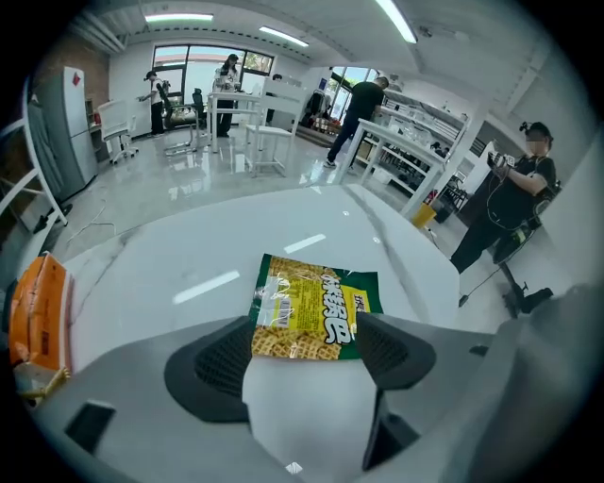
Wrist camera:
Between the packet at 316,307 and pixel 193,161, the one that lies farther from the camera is pixel 193,161.
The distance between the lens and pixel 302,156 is 220.5 centimetres.
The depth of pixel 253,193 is 105.7 centimetres.
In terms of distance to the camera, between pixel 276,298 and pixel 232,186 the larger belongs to pixel 232,186.
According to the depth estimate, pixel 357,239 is 28.7 centimetres from the camera.
